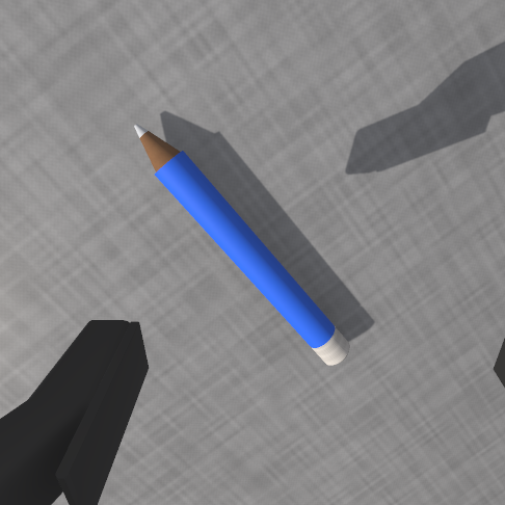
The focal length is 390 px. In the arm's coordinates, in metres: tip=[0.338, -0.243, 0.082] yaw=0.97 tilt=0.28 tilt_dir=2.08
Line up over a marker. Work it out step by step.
Marker: pixel (243, 247)
Where the gripper would land: (282, 258)
Error right in the picture ≈ -0.014 m
Error up in the picture ≈ 0.008 m
Picture right, in the arm's axes = (cos(yaw), sin(yaw)) = (cos(0.97), sin(0.97)) = (0.565, 0.825)
Picture up, in the arm's axes = (-sin(yaw), cos(yaw)) = (-0.825, 0.565)
Move = error right × picture right + error up × picture up = -0.014 × (0.565, 0.825) + 0.008 × (-0.825, 0.565) = (-0.015, -0.007) m
Goal = tip + move = (0.338, -0.243) + (-0.015, -0.007) = (0.323, -0.250) m
Distance to move = √((-0.015)² + (-0.007)²) = 0.017 m
Lined up to begin with (within 0.02 m)? 0.017 < 0.02, so yes
